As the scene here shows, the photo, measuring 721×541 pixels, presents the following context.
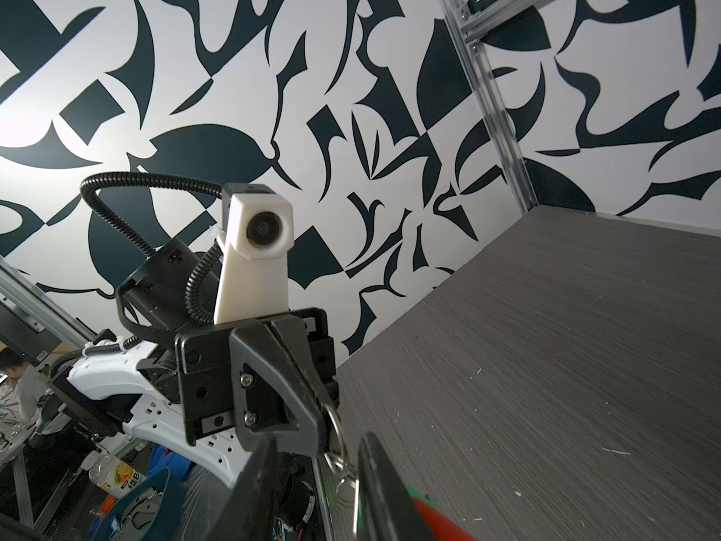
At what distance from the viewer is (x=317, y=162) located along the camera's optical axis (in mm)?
660

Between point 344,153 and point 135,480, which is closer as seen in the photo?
point 344,153

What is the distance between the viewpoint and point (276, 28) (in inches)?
22.22

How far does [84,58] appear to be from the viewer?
47.4 centimetres

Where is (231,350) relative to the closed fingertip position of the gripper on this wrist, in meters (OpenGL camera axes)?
(-0.057, 0.010, -0.066)

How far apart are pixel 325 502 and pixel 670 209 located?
74.1 cm

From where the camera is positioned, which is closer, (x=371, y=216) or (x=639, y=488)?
(x=639, y=488)

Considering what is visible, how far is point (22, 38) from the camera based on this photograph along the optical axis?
438mm

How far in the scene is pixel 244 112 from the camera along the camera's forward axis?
1.915ft

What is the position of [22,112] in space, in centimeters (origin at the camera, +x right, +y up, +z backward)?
(-60.1, 26.5, -46.2)

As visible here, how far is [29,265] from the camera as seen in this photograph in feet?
1.72

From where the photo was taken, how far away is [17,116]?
1.510ft

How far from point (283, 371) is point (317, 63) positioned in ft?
2.10

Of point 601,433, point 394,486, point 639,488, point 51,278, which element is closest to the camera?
point 394,486

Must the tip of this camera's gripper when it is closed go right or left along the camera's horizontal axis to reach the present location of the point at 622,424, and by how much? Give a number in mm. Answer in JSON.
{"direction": "right", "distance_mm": 319}

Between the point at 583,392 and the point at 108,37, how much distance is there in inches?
35.86

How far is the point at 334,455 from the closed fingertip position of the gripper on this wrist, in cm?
3.4

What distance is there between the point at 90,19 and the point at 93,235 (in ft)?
1.18

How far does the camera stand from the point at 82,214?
1.755 feet

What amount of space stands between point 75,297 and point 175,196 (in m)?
0.30

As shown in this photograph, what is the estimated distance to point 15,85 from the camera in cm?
45.0

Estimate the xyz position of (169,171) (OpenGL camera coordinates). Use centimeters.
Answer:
(-38.8, 18.7, -56.7)

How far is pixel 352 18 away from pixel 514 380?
683 mm

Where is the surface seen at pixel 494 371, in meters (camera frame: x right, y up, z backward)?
(0.215, -0.156, -0.533)

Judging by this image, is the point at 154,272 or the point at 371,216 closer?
the point at 154,272

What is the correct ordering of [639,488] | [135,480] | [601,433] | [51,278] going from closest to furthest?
1. [639,488]
2. [601,433]
3. [51,278]
4. [135,480]

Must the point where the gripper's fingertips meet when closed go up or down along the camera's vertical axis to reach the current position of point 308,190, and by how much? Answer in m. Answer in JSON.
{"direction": "up", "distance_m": 0.219}
